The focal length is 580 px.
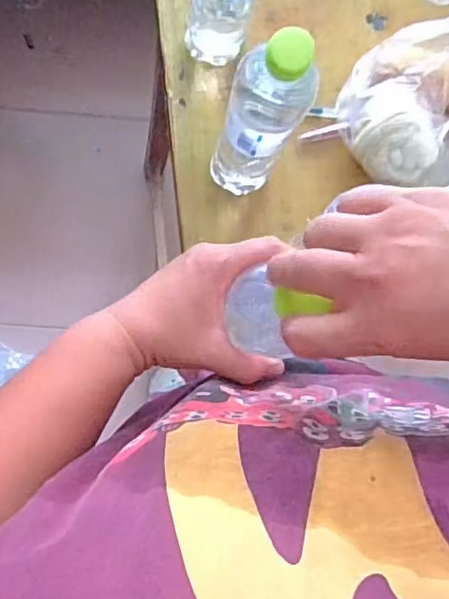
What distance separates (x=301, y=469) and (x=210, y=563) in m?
0.069

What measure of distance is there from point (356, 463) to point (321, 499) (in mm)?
27

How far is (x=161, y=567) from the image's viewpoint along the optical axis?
0.209 meters

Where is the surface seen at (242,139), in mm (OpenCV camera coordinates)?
(12, -129, 511)

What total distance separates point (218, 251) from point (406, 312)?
0.152 meters

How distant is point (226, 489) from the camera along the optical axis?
0.248 m

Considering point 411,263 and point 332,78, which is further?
point 332,78

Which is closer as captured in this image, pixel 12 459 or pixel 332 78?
pixel 12 459

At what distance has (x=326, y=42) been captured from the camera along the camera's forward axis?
684mm

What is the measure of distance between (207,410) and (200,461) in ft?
0.194

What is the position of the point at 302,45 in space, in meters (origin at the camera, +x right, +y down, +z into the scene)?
(0.048, -0.166, 0.426)

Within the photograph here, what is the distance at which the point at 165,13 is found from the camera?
0.658 metres

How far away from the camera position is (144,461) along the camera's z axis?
0.267 m

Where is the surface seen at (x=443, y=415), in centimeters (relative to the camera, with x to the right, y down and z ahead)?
(12.4, 6.9, 35.1)

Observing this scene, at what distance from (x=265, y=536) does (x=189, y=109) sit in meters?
0.514

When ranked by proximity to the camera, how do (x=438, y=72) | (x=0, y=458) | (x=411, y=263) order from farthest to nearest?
(x=438, y=72), (x=0, y=458), (x=411, y=263)

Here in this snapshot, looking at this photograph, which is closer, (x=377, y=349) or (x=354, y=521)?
(x=354, y=521)

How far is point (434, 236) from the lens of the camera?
0.877 feet

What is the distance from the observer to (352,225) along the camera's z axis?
28.2 cm

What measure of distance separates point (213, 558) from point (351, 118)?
515 mm

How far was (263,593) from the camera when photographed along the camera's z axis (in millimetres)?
209

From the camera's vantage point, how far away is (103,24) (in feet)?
5.004

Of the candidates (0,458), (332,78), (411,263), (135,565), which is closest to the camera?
(135,565)
